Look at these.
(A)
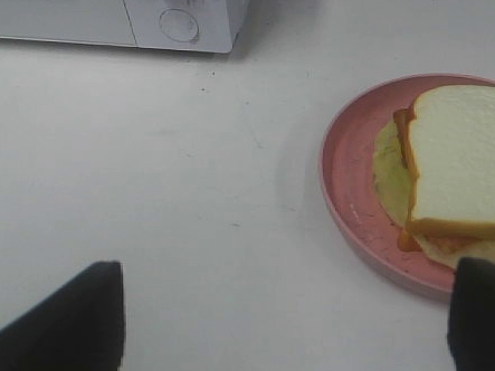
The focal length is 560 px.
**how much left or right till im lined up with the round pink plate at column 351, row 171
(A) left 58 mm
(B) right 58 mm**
B

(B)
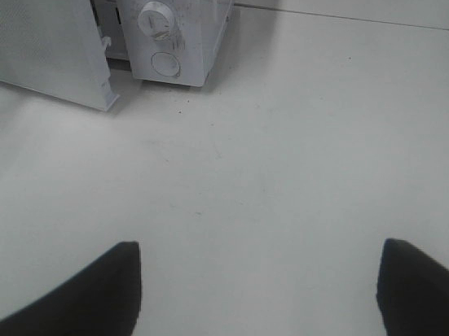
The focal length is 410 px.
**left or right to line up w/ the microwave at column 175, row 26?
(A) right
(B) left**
B

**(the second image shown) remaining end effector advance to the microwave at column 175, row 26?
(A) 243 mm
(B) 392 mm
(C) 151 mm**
B

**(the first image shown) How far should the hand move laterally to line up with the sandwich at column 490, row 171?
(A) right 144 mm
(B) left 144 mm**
A

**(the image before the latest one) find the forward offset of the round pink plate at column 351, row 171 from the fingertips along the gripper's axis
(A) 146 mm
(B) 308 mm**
B

